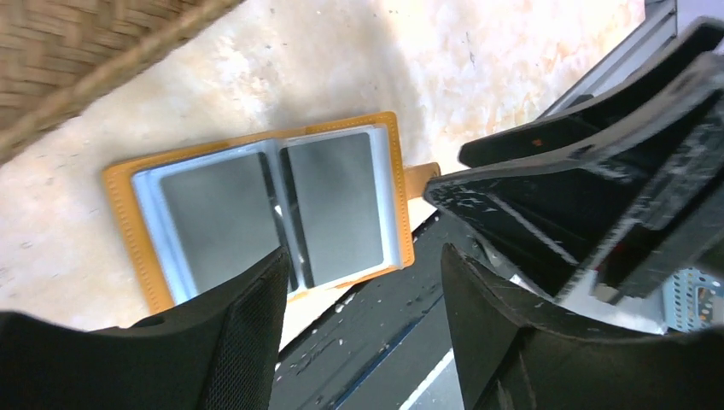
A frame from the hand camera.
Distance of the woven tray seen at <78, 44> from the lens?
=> 0.152 meters, roughly.
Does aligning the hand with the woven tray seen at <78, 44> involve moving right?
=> nope
